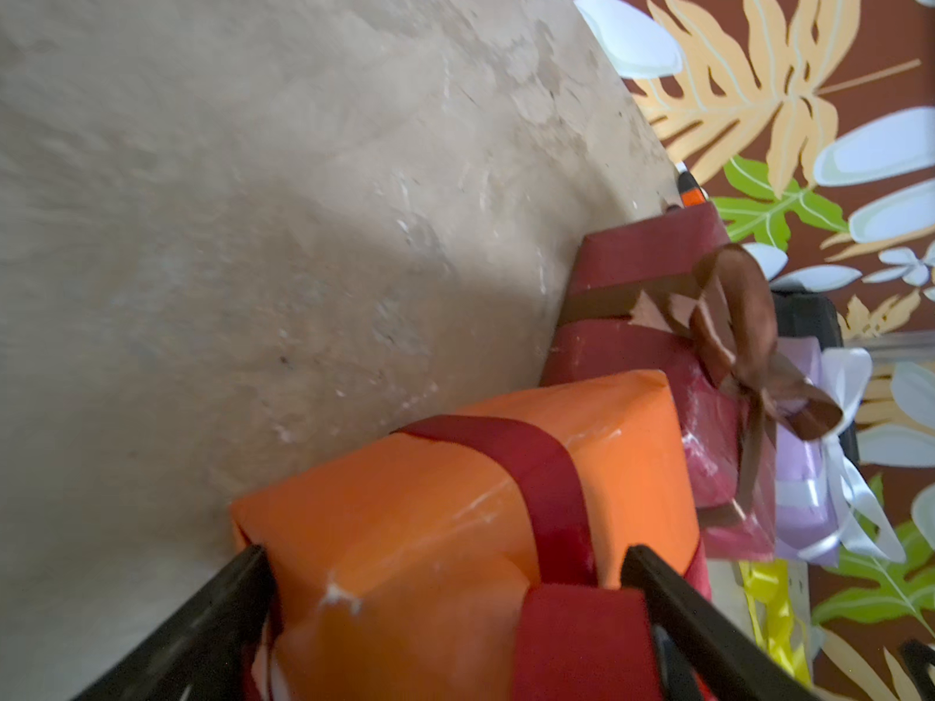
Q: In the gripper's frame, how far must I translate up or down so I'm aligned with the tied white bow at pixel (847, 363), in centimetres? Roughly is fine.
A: Down 8 cm.
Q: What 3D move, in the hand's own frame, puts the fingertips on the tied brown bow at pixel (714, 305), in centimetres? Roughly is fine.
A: Right 11 cm / up 3 cm / forward 9 cm.
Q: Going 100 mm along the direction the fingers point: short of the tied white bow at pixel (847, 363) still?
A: Yes.
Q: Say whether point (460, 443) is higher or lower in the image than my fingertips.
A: Higher.
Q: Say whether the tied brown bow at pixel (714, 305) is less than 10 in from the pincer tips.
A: Yes.
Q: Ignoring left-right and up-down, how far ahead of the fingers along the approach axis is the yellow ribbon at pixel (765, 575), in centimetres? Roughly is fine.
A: Roughly 17 cm.
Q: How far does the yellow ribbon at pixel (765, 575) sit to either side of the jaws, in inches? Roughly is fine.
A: Right 11 in.
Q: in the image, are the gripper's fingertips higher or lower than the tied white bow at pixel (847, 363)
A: Lower.
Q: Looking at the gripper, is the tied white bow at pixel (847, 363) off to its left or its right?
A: Right.
